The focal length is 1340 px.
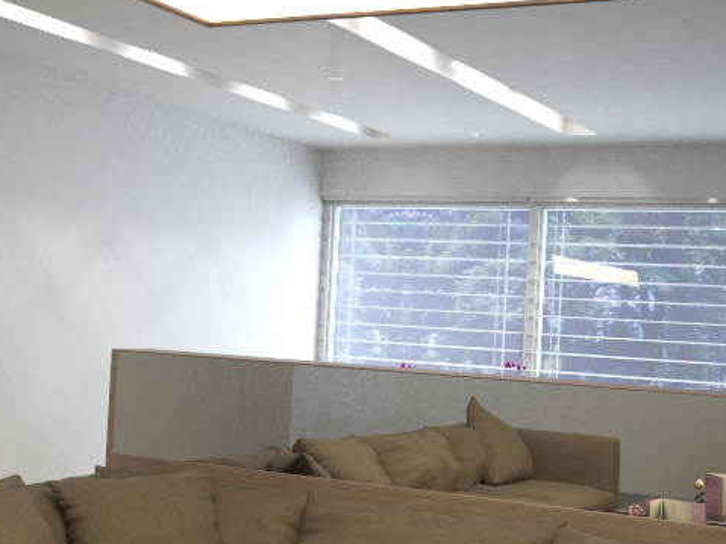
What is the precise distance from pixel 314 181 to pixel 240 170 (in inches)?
48.0

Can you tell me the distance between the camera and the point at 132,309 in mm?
8686

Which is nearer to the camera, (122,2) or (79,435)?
(122,2)

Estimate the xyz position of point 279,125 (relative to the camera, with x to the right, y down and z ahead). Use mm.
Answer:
(-610, -1072, 9742)

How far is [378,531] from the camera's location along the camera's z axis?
343 cm

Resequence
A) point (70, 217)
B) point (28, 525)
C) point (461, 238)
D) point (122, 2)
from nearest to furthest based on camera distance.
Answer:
point (28, 525) → point (122, 2) → point (70, 217) → point (461, 238)

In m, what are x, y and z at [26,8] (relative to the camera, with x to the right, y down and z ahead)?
(-1.57, -1.23, 6.14)

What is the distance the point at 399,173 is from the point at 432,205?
370 mm

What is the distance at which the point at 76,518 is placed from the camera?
134 inches

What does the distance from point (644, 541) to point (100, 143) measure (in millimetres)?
5602

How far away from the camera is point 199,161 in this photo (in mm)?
9374

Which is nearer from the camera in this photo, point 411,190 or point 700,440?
point 700,440

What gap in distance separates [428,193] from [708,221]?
2.13 meters

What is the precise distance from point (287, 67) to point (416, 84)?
0.82 metres

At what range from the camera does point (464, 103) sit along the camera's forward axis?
843 cm

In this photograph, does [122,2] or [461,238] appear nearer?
[122,2]

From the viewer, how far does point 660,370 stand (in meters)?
10.1

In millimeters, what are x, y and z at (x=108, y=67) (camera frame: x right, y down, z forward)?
(-1467, -1181, 7626)

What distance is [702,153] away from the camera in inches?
388

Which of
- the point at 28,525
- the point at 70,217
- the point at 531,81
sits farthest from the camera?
the point at 70,217

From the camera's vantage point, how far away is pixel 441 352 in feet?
35.4

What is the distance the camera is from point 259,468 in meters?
3.91

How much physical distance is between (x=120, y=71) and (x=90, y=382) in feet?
6.44
